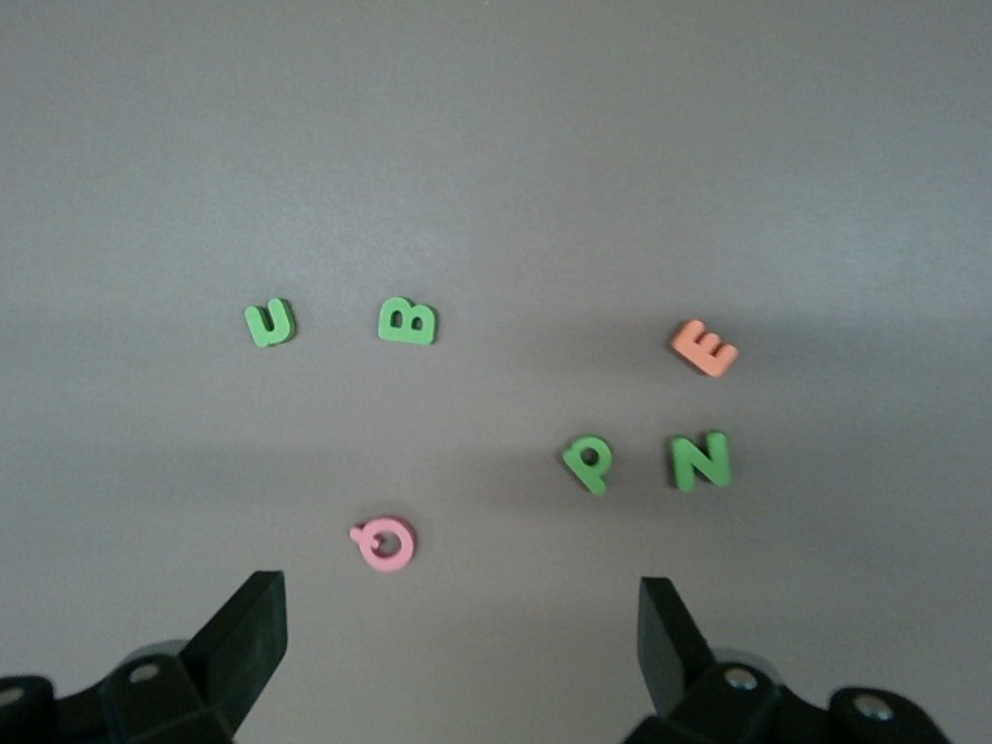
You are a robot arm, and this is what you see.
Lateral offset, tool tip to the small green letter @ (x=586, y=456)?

From here, 6.0 cm right.

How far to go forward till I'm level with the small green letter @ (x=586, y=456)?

18.9 cm forward.

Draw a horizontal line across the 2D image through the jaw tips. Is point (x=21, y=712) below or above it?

In the 2D image, point (x=21, y=712) is below the jaw tips.

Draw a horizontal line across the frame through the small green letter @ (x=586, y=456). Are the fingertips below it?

Yes.

